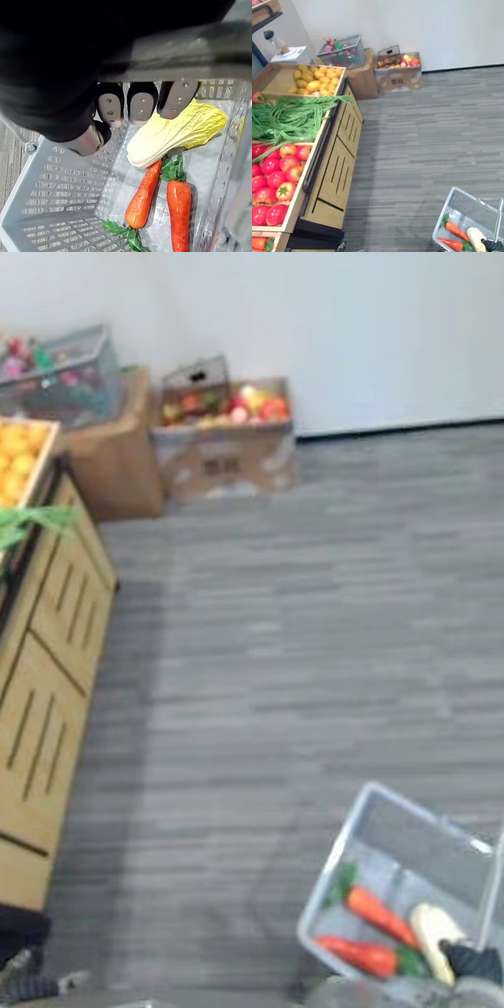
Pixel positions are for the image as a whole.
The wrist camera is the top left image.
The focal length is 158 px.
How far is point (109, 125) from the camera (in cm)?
11.1
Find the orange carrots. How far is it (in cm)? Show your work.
Position in the image: (144, 191)
Edges: (133, 227), (151, 165)
Apparent span = sqrt((151 - 133)^2 + (227 - 165)^2) = 65 px
Actual span ≈ 12.0 cm
Depth = focal length * actual span / apparent span = 158 * 12.0 / 65 = 29.2 cm
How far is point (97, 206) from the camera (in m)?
0.35
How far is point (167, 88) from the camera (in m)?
0.09
